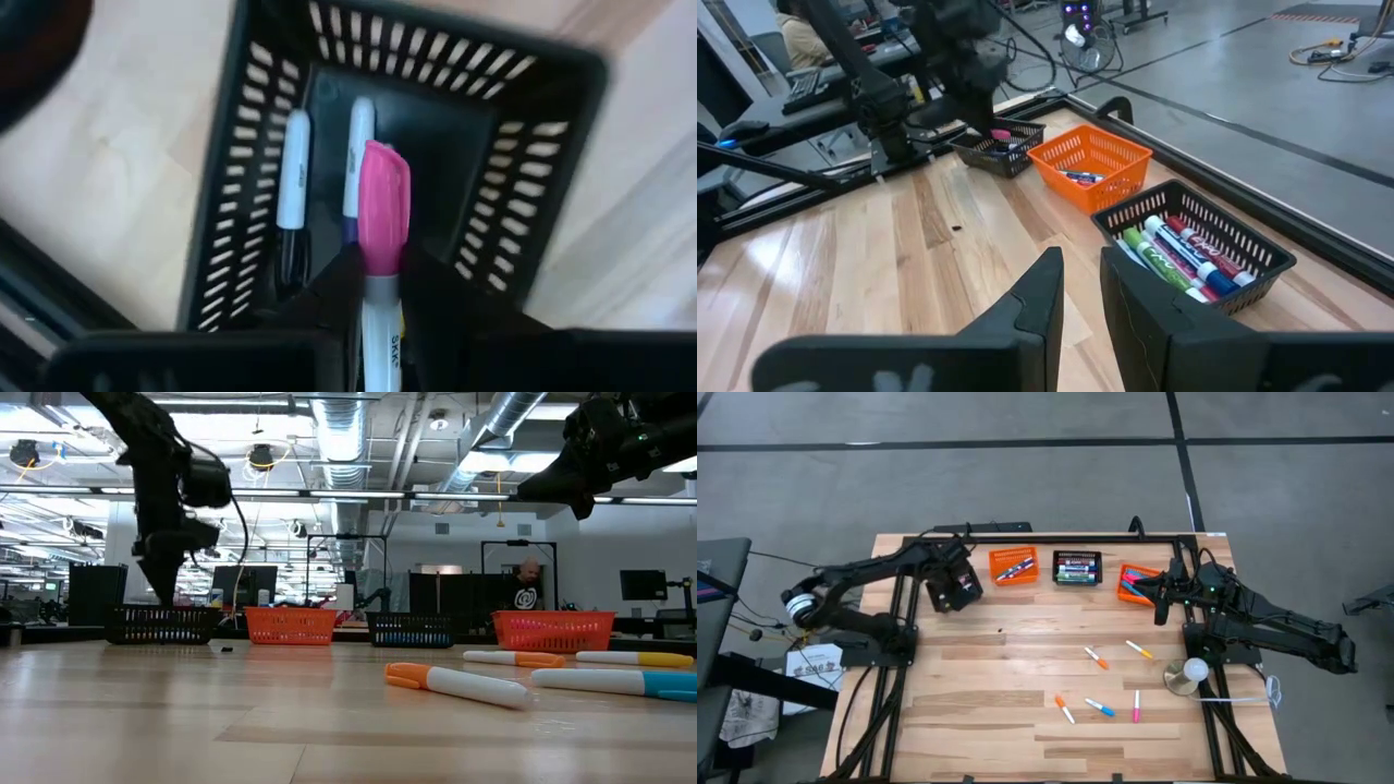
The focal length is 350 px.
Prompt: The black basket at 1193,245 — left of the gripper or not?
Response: No

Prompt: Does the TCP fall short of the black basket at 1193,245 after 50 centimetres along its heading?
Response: No

